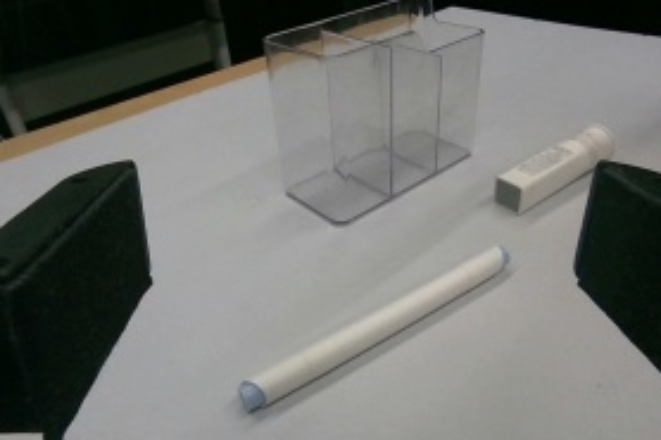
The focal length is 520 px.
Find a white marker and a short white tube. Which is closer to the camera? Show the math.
White marker: pixel (265, 388), depth ≈ 20.6 cm
Short white tube: pixel (538, 179), depth ≈ 29.9 cm
Depths: 20.6 < 29.9
Answer: white marker
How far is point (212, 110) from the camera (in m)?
0.47
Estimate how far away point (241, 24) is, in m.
2.36
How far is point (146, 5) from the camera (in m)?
2.01
